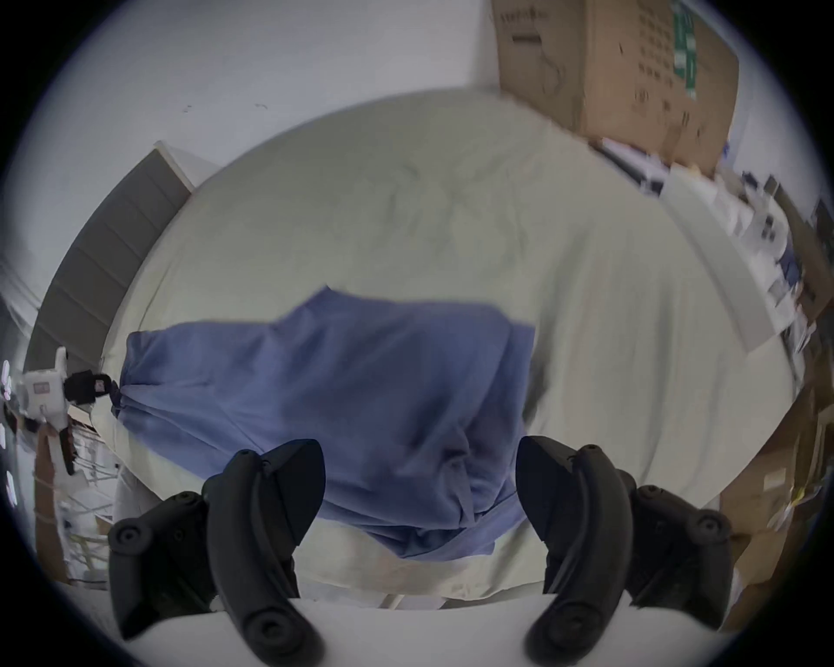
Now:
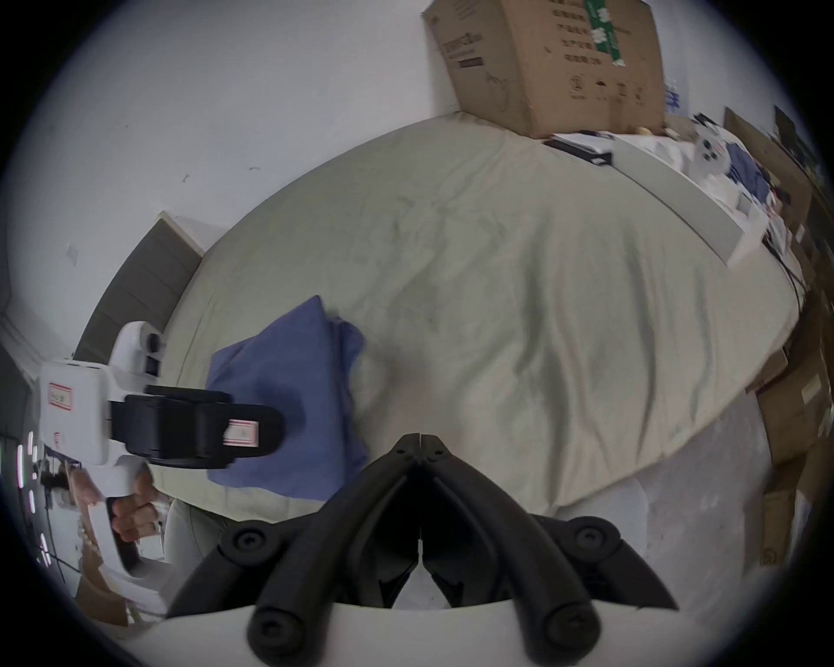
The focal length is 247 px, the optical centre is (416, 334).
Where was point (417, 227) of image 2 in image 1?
[419, 209]
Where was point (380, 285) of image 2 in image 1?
[355, 278]
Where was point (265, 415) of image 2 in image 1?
moved
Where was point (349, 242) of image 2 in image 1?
[334, 208]
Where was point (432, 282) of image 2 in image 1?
[421, 290]
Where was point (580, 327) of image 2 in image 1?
[588, 402]
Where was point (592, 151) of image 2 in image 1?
[642, 174]
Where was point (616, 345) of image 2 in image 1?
[619, 433]
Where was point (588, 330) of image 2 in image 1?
[595, 409]
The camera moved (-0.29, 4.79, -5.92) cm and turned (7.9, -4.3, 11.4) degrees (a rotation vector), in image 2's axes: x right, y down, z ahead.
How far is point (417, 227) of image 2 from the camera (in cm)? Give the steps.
Same point in image 1: (419, 209)
Lens distortion: too large to triangulate
Depth by eye: about 33.4 cm
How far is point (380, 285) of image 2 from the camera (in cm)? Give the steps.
Same point in image 1: (355, 278)
Lens distortion: small
With the camera's turn undone = (355, 278) rotated by (-7.9, 4.3, -11.4) degrees = (369, 324)
Shift in y = 324 - 285 = 39 px
Pixels from centre = 324 - 334 = -10 px
Depth = (focal length * move down - pixels from centre * move ahead) / shift = (247 * 4.79 - (-10) * (-5.92)) / 39 = (1183.13 - 59.2) / 39 = 1123.93 / 39 = 28.8 cm
